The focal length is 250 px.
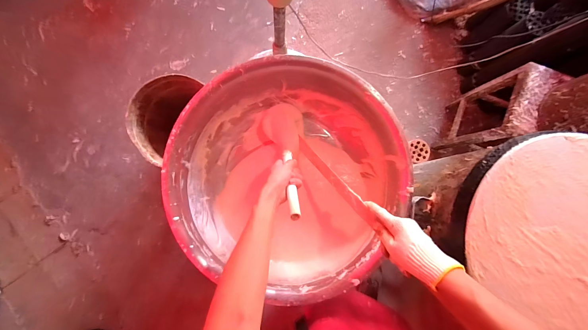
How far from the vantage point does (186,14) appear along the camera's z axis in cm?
129.9

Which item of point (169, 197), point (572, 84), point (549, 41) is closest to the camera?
point (169, 197)

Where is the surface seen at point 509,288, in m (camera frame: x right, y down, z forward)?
(0.346, 0.199, 0.408)

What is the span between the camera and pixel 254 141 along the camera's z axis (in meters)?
0.695

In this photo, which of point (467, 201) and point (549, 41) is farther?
point (549, 41)

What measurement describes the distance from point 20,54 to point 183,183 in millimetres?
1393

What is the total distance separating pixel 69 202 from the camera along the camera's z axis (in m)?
1.170

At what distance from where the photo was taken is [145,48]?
49.61 inches

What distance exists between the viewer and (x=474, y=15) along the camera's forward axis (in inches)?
48.53

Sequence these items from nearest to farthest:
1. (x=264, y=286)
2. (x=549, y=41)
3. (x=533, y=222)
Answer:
1. (x=264, y=286)
2. (x=533, y=222)
3. (x=549, y=41)

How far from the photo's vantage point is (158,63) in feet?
4.110

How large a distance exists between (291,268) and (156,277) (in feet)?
2.760

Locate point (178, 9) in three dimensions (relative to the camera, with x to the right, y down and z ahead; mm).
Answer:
(-591, -798, 1300)

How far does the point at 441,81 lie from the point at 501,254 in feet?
3.701

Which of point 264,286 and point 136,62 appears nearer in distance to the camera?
point 264,286

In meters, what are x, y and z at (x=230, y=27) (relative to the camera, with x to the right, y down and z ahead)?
(-0.322, -0.700, 1.291)

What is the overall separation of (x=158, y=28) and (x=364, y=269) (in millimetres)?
1440

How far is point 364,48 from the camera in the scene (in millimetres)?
1292

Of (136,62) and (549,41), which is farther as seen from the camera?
(136,62)

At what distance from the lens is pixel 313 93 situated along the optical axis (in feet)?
2.102

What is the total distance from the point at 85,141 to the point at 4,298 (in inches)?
28.64

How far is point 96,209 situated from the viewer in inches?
46.50

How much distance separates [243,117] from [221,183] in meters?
0.192
